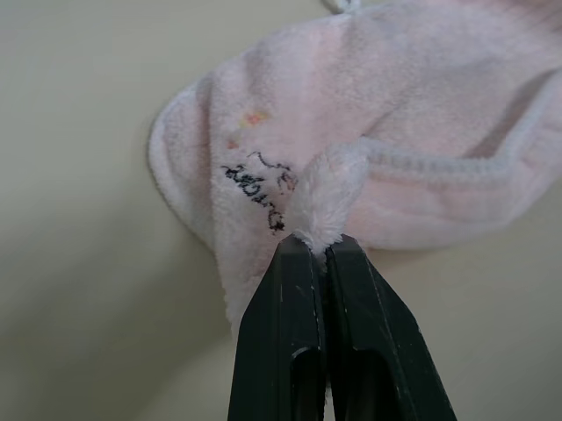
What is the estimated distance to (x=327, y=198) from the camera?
0.085 m

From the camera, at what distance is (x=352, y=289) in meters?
0.068

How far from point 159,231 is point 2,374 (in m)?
0.070

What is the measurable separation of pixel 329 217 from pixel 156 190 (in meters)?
0.098

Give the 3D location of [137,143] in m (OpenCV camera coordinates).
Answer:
(-0.070, -0.033, 0.167)

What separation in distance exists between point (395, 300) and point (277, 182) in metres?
0.073

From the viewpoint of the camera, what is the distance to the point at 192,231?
0.140 m

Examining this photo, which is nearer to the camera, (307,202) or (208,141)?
(307,202)

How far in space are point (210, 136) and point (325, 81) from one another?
0.061 meters

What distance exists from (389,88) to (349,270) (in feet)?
0.379

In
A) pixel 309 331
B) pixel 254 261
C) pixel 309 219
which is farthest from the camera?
pixel 254 261

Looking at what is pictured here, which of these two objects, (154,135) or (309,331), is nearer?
(309,331)

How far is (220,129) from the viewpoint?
0.512 ft

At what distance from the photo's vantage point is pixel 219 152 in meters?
0.149

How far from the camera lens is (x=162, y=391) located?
0.112 m

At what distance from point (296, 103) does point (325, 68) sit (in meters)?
0.027

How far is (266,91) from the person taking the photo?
160 millimetres

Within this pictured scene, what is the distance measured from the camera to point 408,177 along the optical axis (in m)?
0.118

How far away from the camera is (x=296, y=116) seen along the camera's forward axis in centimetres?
15.5

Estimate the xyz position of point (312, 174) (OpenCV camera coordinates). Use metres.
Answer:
(0.008, -0.010, 0.088)

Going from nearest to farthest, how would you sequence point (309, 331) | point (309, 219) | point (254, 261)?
point (309, 331) → point (309, 219) → point (254, 261)

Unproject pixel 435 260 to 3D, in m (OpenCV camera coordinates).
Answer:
(0.058, 0.019, 0.130)
